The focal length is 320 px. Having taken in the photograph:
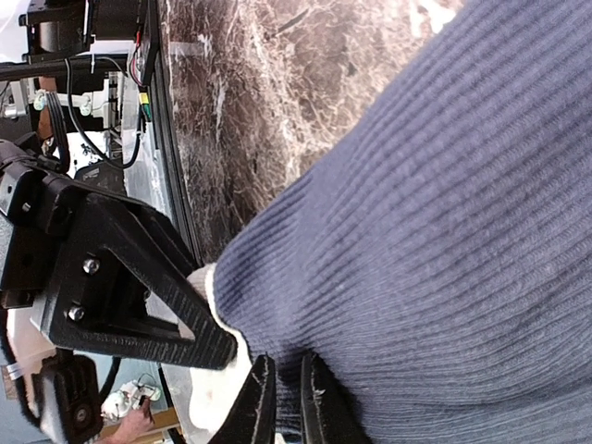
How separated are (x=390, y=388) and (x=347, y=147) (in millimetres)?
56

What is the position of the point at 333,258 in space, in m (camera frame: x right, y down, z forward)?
(0.010, 0.008, 0.071)

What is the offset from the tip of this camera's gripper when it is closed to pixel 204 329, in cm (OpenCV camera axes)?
(-3.0, -1.3, 1.4)

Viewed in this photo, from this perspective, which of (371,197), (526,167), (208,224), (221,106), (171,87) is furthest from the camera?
(171,87)

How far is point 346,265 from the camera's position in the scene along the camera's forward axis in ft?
0.224

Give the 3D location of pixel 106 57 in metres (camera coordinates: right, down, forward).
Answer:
(-0.377, -0.342, 0.527)

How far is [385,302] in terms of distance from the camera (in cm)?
6.1

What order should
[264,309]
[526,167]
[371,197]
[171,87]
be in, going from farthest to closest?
[171,87]
[264,309]
[371,197]
[526,167]

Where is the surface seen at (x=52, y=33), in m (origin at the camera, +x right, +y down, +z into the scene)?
(-0.249, -0.199, 0.230)

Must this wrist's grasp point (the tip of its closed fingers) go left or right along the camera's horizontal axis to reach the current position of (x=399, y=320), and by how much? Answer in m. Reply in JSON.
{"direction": "right", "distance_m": 0.022}

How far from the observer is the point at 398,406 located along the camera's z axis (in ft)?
0.212

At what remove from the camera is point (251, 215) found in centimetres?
12.4

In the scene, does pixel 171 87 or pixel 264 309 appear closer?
pixel 264 309

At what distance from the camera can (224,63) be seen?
0.131 meters

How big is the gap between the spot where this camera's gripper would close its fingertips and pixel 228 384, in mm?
31

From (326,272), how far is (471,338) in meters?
0.036

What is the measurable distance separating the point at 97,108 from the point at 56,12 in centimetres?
103.7

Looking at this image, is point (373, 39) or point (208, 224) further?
point (208, 224)

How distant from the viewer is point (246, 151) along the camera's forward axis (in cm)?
12.1

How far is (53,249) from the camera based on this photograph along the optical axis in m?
0.103

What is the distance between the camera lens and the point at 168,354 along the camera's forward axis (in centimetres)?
10.7

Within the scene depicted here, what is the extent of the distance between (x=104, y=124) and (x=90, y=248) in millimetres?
1299

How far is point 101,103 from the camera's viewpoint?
1.070 meters

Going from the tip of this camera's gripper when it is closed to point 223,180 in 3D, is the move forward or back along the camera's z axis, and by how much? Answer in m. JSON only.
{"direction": "forward", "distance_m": 0.053}

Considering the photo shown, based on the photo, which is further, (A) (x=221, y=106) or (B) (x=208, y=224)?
(B) (x=208, y=224)

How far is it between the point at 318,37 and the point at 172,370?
1.645ft

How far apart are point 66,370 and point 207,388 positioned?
7.7 centimetres
